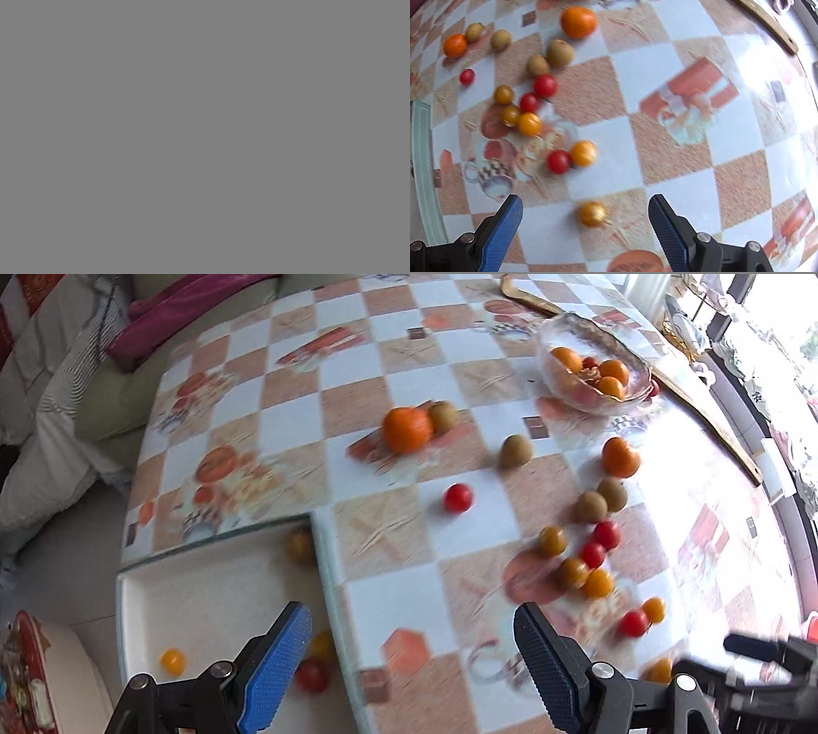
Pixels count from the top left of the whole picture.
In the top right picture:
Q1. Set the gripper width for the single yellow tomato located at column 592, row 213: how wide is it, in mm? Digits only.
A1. 25

